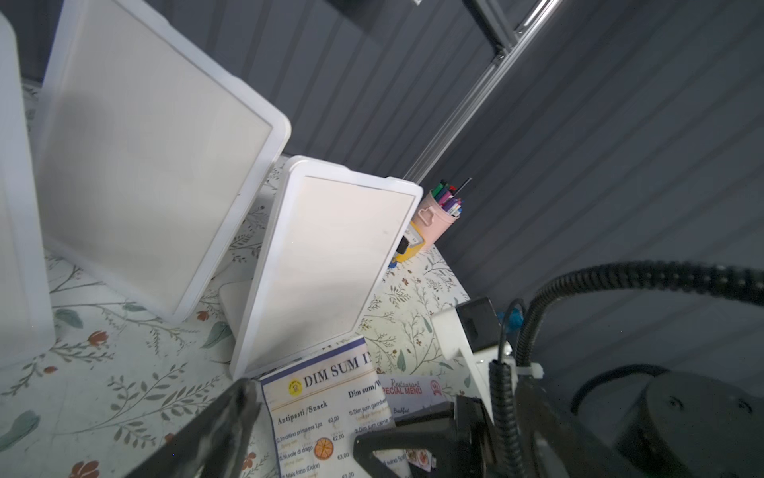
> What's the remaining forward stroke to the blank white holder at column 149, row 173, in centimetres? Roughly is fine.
15
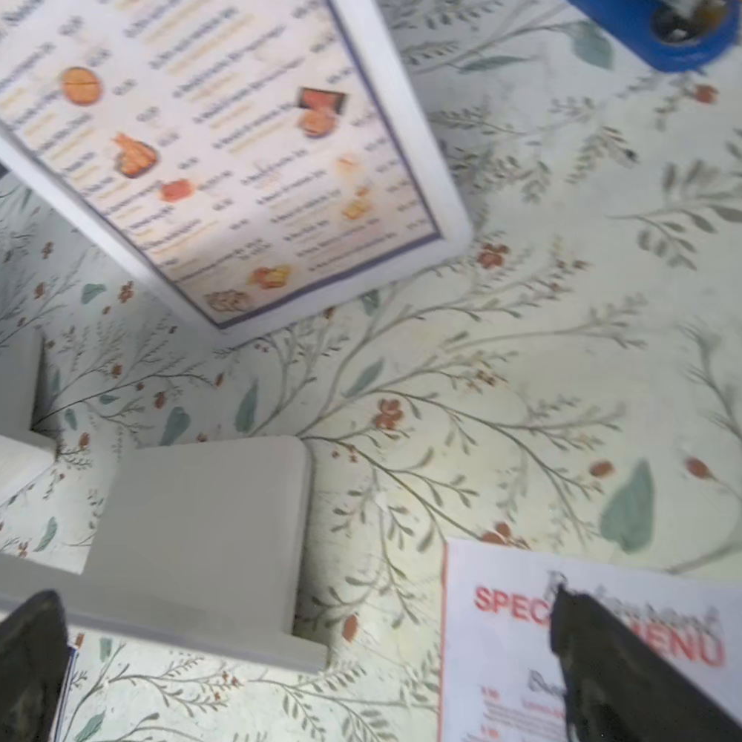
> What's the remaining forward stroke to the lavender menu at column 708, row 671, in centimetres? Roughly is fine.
4
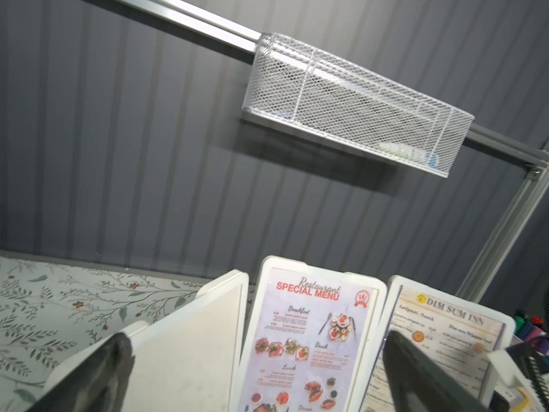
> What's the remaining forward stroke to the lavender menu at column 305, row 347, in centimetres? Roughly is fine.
14
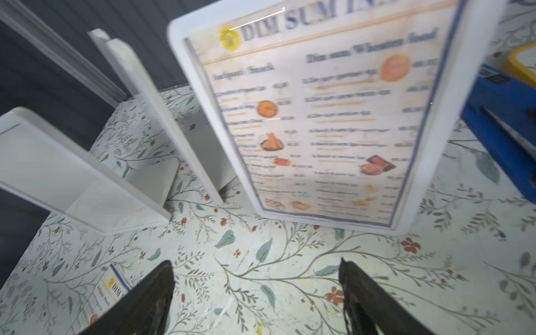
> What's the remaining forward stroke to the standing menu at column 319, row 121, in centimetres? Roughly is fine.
8
